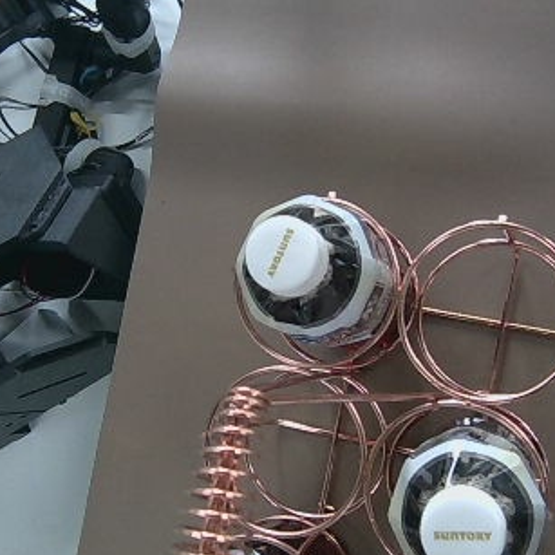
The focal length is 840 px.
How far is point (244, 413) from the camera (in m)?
0.321
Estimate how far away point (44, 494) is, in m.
0.709
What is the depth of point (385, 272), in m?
0.388
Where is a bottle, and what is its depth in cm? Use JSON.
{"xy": [467, 507], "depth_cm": 30.5}
